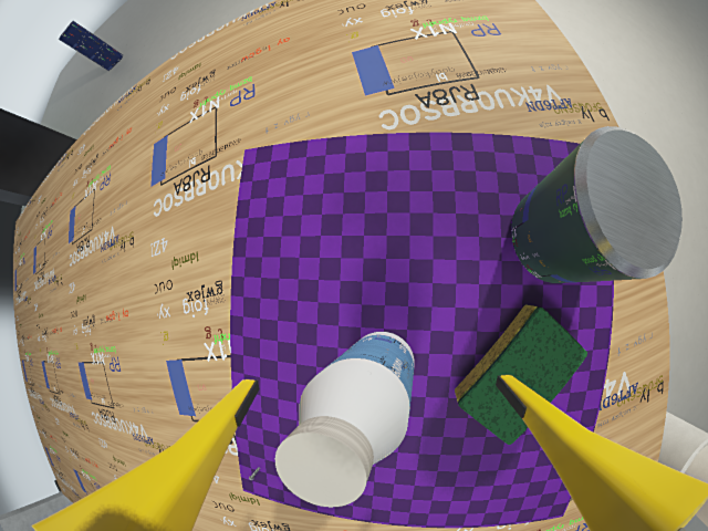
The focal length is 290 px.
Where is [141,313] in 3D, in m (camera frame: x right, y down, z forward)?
(-0.248, 0.056, 0.278)

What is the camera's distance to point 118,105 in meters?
0.338

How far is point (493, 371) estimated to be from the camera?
167mm

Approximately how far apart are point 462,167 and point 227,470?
0.368 m

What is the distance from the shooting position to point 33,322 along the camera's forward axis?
38.8 cm

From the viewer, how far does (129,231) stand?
29.2 centimetres

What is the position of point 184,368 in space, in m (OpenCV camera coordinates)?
(-0.176, 0.107, 0.258)

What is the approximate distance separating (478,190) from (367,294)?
117 mm

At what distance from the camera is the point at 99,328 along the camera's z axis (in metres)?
0.301

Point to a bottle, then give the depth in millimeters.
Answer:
(358, 401), 100 millimeters

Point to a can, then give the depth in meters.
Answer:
[601,214], 0.090 meters

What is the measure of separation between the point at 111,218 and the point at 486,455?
508 mm

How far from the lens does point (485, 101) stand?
21.0 cm

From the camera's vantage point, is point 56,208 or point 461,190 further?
point 56,208

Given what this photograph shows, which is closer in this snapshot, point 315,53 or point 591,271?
point 591,271

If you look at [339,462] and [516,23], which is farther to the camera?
[516,23]

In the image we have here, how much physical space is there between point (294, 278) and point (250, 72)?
24.0 centimetres

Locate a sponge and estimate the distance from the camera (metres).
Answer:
(527, 360), 0.163 metres

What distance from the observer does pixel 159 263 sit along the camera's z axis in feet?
0.899

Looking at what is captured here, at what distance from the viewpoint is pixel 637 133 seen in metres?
0.758
